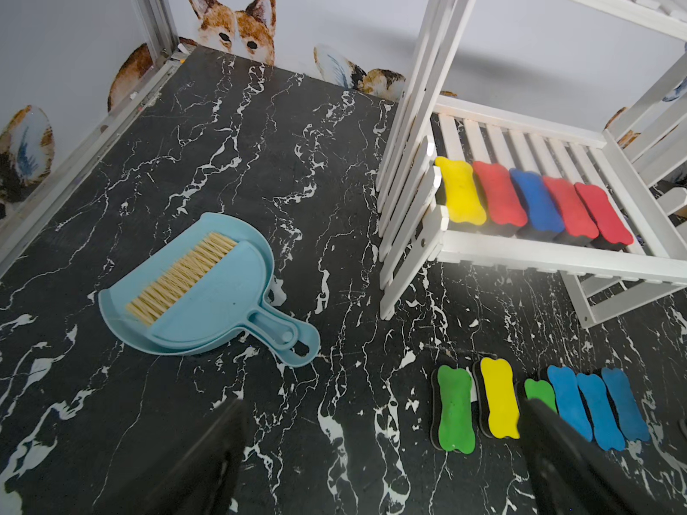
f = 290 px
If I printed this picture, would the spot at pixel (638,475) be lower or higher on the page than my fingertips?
In the picture, the spot at pixel (638,475) appears lower than the fingertips.
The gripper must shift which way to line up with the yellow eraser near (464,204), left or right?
That's right.
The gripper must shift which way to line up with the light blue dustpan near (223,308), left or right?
That's left.
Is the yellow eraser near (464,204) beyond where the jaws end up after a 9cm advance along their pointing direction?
yes
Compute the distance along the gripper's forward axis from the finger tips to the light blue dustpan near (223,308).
6in from the fingertips.
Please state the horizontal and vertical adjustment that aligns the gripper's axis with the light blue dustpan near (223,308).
Shift 6in to the left and 3in down.
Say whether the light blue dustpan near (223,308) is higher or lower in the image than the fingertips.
In the image, the light blue dustpan near (223,308) appears higher than the fingertips.
